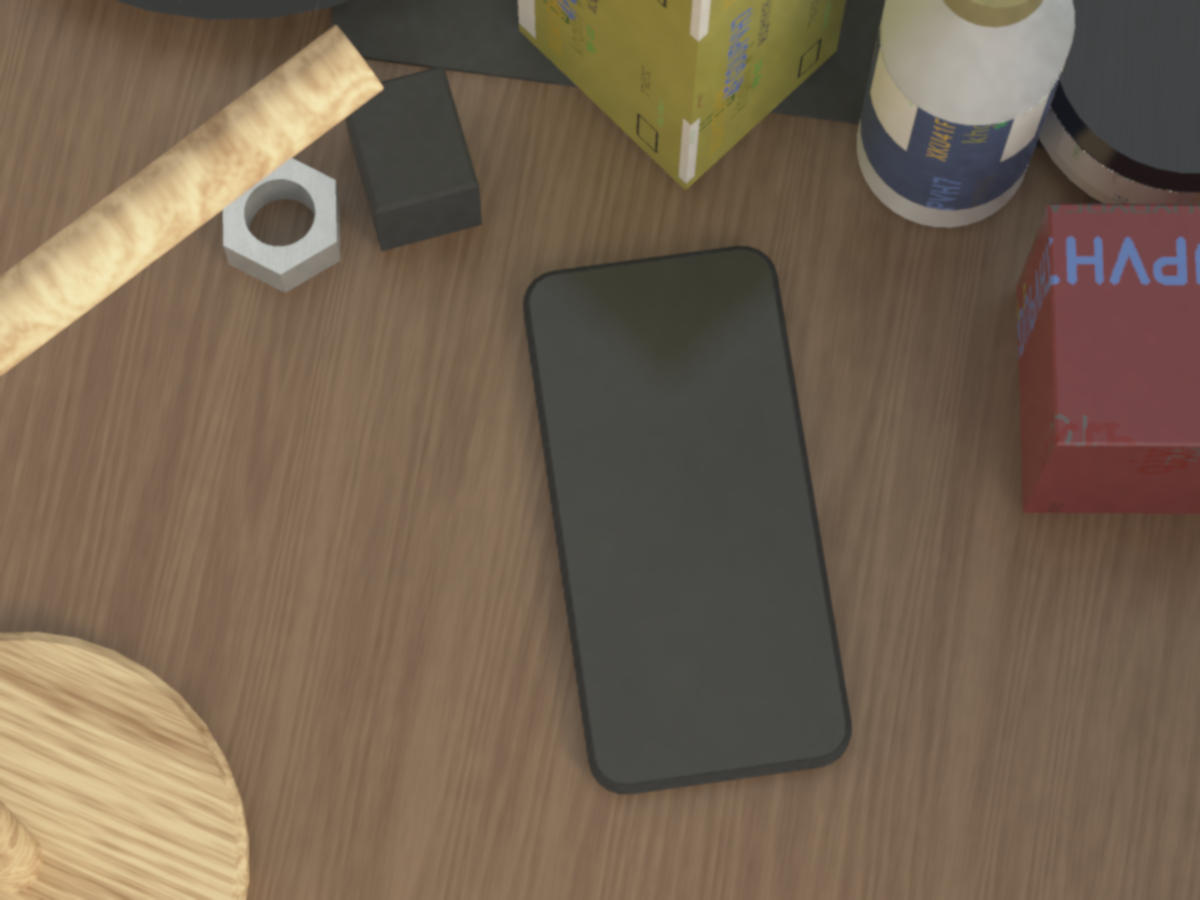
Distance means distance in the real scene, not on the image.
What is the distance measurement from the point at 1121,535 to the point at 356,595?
21.6 cm

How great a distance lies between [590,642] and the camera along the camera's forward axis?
0.978 meters

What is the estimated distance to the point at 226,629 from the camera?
0.987 metres

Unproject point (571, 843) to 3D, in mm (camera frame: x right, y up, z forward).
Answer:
(-8, -108, 972)

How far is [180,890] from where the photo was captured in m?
0.953

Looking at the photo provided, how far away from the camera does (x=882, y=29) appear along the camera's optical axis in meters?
0.938

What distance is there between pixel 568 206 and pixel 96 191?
0.137 meters

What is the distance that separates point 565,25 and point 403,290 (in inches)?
3.54

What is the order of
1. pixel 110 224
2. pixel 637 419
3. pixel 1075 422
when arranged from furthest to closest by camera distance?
pixel 637 419 → pixel 1075 422 → pixel 110 224

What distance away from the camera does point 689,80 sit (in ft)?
3.085

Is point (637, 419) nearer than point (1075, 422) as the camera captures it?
No

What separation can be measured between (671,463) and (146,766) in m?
0.168

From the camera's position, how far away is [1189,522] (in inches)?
39.26

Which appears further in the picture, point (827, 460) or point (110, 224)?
point (827, 460)

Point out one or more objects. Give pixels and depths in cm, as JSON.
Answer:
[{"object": "phone", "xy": [685, 521], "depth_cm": 98.8}, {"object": "block", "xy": [414, 160], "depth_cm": 98.8}]

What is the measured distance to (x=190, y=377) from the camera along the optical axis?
100.7cm

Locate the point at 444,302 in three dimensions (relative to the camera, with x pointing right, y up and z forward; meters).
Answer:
(-0.045, 0.042, 1.013)

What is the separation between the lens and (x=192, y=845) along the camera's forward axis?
95.7 cm
